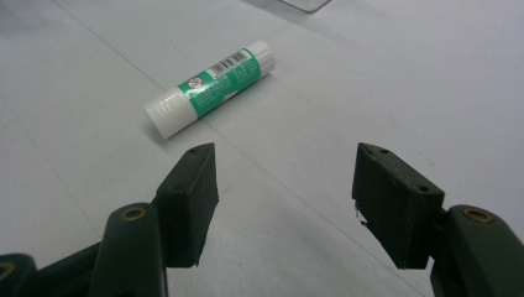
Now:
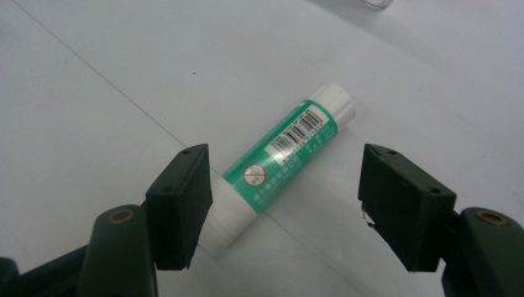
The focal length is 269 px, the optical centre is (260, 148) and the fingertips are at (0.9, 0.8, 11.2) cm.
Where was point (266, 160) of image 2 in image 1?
[204, 75]
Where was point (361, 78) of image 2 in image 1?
[289, 50]
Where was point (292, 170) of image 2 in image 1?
[222, 84]
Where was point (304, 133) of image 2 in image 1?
[233, 62]
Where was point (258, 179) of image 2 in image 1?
[197, 84]
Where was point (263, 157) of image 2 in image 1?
[203, 74]
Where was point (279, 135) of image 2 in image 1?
[217, 63]
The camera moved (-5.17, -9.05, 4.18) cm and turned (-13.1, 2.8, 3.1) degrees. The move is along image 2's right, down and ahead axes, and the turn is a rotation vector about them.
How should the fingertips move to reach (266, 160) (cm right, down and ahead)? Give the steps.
Same point in image 1: (204, 75)
Lens distortion: small
With the camera's turn undone = (204, 75) rotated by (13.1, -2.8, -3.1) degrees = (178, 6)
Disparity in y = 6 - 160 = -154 px
Pixels from centre = 6 - 148 = -142 px
Depth = (focal length * move down - pixels from centre * move ahead) / disparity = (269 * (-9.05) - (-142) * 4.18) / (-154) = (-2434.45 - (-593.56)) / (-154) = -1840.89 / (-154) = 12.0 cm
Right of the camera = (x - centre x) * depth / focal length = (266 - 260) * 12.0 / 269 = 0.3 cm
Down from the camera = (y - centre y) * depth / focal length = (160 - 148) * 12.0 / 269 = 0.5 cm
From the fingertips = (right, down, depth) - fingertips = (0.3, 0.5, 12.0) - (0.9, 0.8, 11.2) = (-0.6, -0.3, 0.8) cm
Is that point where the fingertips would close? maybe
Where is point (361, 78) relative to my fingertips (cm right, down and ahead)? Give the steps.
Same point in image 1: (289, 50)
Lens distortion: small
With the camera's turn undone = (289, 50) rotated by (13.1, -2.8, -3.1) degrees = (271, -28)
Disparity in y = -28 - 78 = -106 px
Pixels from centre = -28 - 148 = -176 px
Depth = (focal length * move down - pixels from centre * move ahead) / disparity = (269 * (-9.05) - (-176) * 4.18) / (-106) = (-2434.45 - (-735.68)) / (-106) = -1698.77 / (-106) = 16.0 cm
Right of the camera = (x - centre x) * depth / focal length = (361 - 260) * 16.0 / 269 = 6.0 cm
Down from the camera = (y - centre y) * depth / focal length = (78 - 148) * 16.0 / 269 = -4.2 cm
From the fingertips = (right, down, depth) - fingertips = (6.0, -4.2, 16.0) - (0.9, 0.8, 11.2) = (5.1, -5.0, 4.8) cm
Is that point where the fingertips would close? no
